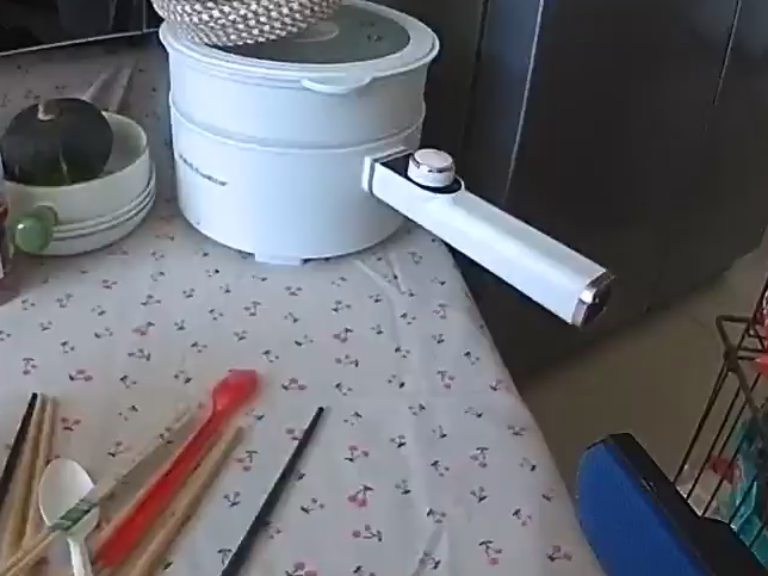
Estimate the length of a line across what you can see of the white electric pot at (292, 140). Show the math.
True size ≈ 20.6 cm
Edges: (367, 248), (413, 18)
Apparent size = √((413 - 367)² + (248 - 18)²) = 235 px
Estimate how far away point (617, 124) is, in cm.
74.6
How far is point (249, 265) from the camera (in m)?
0.625
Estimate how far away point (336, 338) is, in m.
0.552
